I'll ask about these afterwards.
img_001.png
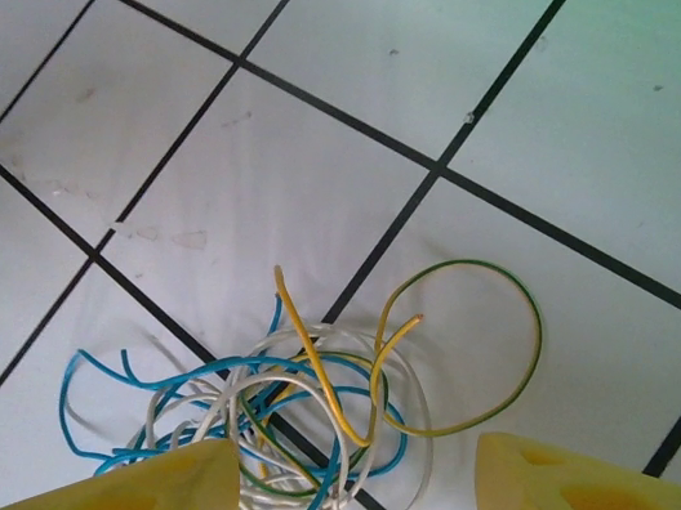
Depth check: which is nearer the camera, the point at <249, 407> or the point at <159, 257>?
The point at <249, 407>.
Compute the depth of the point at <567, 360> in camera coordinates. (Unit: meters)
About 0.145 m.
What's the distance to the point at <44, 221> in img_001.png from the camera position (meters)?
About 0.222 m.
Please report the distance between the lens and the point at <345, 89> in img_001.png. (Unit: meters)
About 0.195 m.
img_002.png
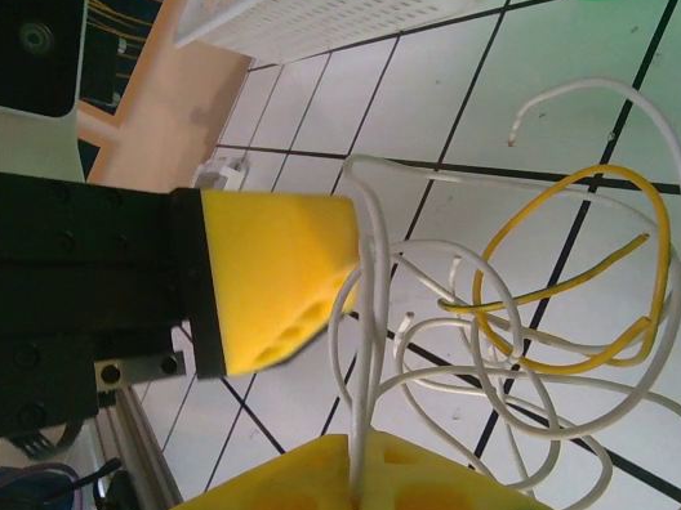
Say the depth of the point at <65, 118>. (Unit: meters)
About 0.153 m.
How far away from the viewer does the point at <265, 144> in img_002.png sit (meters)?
About 0.515 m.
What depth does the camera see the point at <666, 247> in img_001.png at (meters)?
About 0.146 m.
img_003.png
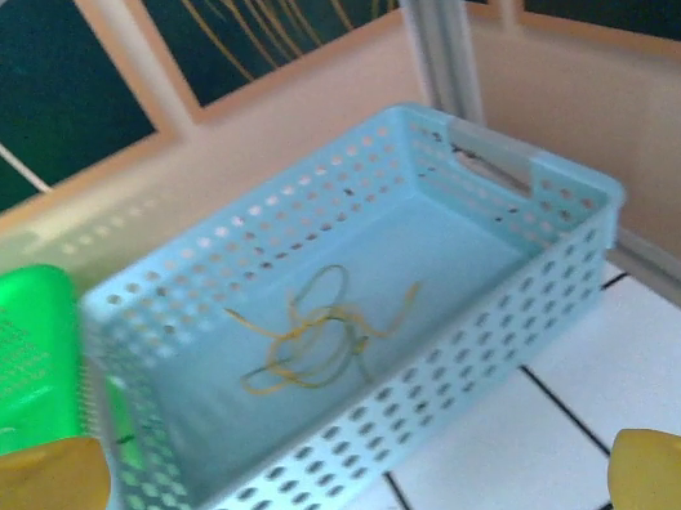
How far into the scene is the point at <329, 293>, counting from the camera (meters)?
About 0.385 m.
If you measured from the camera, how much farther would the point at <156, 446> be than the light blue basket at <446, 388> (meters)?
About 0.040 m.
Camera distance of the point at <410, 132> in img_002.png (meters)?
About 0.331 m.
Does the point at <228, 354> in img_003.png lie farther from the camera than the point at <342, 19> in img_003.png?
No.
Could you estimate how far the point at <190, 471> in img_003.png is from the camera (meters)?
About 0.313 m.
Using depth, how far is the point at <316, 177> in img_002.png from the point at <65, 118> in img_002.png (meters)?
About 0.263 m.
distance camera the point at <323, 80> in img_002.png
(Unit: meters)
About 0.460 m.
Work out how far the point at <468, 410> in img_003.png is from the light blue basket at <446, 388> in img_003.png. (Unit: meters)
About 0.038 m.
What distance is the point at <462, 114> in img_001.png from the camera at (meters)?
About 0.178 m.
